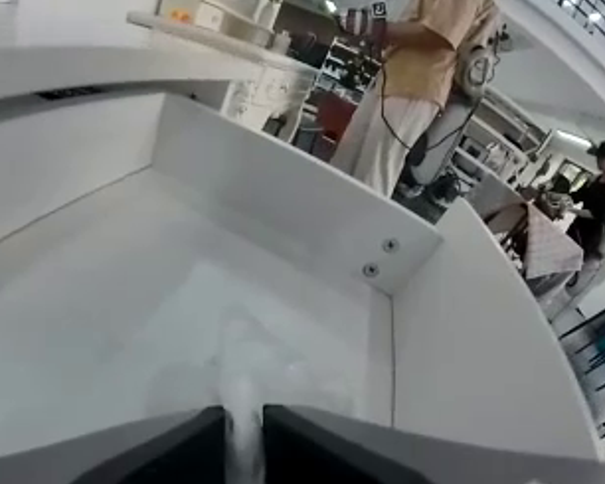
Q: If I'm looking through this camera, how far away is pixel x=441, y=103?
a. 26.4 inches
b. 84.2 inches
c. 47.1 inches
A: c.
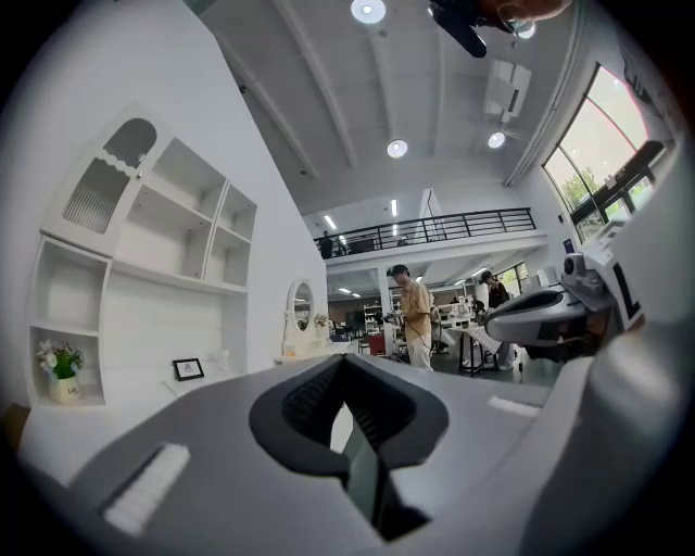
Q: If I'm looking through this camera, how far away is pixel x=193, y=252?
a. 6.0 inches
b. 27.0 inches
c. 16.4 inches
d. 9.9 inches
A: b.
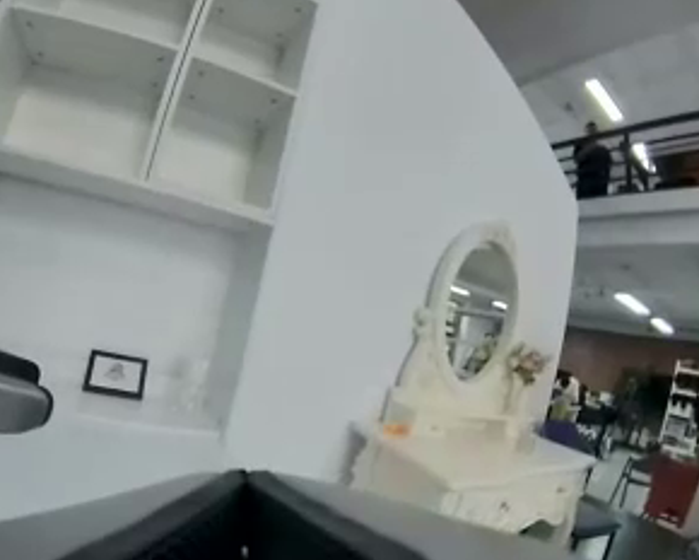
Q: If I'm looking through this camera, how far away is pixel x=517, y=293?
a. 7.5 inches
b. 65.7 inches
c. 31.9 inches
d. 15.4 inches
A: b.
